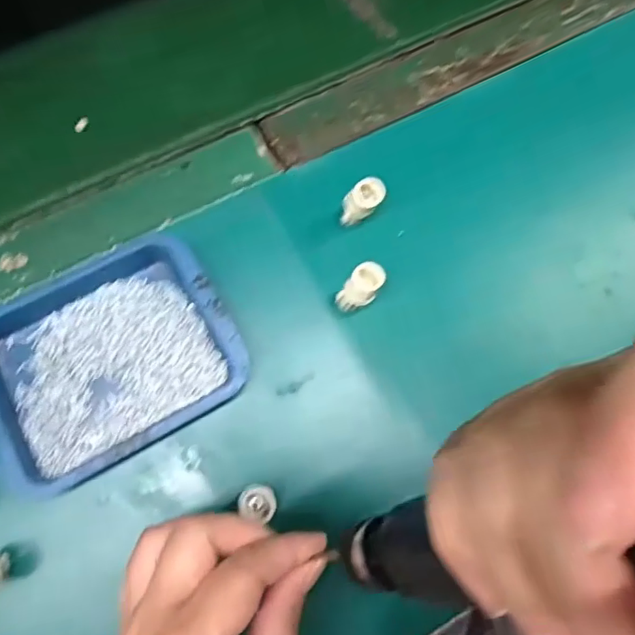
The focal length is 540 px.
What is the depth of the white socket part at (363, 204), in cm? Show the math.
Edge pixels: (381, 180), (340, 223)
Physical size: about 4.1 cm
Apparent size = sqrt((381 - 340)^2 + (223 - 180)^2) = 59 px
Distance = focal length * physical size / apparent size = 540 * 4.1 / 59 = 37.5 cm
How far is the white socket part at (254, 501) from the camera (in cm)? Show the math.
Edge pixels: (236, 504), (277, 504)
Physical size: about 2.3 cm
Apparent size = 277 - 236 = 41 px
Distance = focal length * physical size / apparent size = 540 * 2.3 / 41 = 30.3 cm
